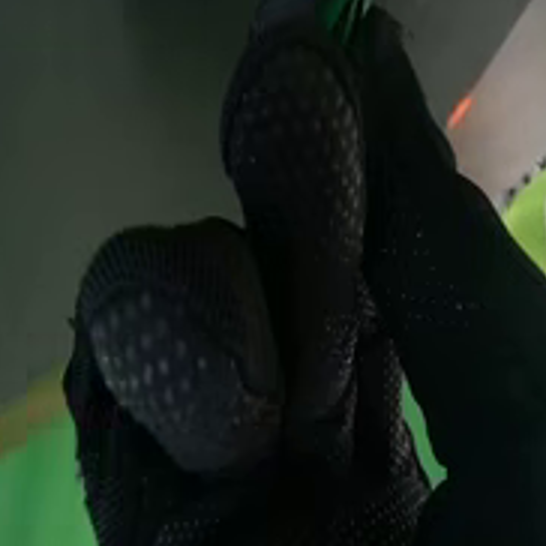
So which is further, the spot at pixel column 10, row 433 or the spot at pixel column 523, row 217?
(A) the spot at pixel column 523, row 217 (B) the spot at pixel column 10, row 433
A
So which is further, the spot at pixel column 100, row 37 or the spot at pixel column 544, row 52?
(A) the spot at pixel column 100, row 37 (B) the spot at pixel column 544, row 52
B
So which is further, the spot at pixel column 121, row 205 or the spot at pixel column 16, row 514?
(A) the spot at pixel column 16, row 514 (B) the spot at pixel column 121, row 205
A
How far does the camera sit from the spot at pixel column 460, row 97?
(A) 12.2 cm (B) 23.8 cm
B
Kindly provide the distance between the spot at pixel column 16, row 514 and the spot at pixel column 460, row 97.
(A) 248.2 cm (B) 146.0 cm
B
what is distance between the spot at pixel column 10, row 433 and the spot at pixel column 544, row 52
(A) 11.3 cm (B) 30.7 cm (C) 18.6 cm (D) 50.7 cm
D
